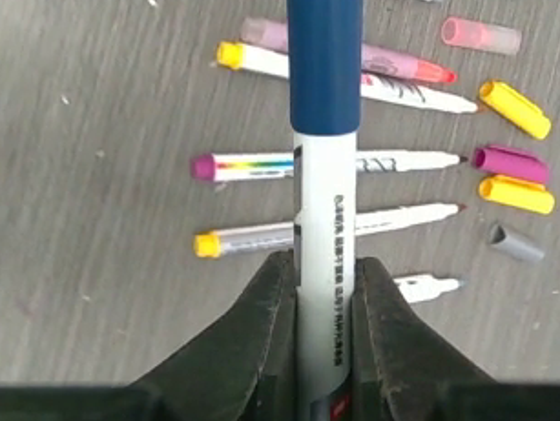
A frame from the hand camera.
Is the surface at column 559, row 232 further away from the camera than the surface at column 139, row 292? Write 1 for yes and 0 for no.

1

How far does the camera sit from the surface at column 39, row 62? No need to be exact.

263 mm.

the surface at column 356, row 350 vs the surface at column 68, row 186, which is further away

The surface at column 68, row 186.

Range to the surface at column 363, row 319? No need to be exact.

104 mm.

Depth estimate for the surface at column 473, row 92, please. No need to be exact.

340 mm.

